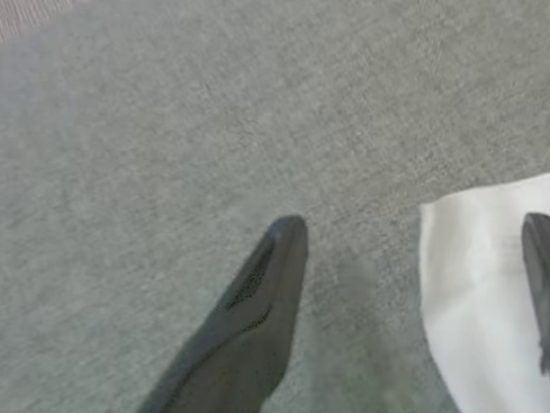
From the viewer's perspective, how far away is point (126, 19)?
166 millimetres

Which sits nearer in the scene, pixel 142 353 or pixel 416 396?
pixel 416 396

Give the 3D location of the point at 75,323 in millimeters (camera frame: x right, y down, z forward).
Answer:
(-41, 25, 130)

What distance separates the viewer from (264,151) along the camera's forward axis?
13.0cm

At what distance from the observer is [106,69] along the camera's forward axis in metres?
0.158

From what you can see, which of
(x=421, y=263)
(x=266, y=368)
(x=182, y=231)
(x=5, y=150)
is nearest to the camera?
(x=266, y=368)

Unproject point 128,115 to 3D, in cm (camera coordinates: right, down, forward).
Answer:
(-3.5, -2.3, 14.7)

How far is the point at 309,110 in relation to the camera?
0.130 m

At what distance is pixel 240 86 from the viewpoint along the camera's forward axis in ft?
0.458

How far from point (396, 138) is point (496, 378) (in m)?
0.055

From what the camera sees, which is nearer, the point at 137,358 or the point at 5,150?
the point at 137,358

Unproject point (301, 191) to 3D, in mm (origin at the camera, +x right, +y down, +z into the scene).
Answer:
(6, -3, 124)

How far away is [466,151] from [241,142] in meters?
0.052

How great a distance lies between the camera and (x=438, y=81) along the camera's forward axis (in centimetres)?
12.2

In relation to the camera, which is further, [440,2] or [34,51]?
[34,51]

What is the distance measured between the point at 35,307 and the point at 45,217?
0.021 meters

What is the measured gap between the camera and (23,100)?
0.532ft

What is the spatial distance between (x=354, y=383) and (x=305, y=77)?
0.072m

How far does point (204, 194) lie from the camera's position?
0.131 meters

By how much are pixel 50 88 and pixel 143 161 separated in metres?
0.041

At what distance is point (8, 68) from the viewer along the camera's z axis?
0.172 meters

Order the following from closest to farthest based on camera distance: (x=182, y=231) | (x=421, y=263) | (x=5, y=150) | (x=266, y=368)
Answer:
(x=266, y=368), (x=421, y=263), (x=182, y=231), (x=5, y=150)

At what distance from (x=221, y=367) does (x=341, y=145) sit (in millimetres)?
62
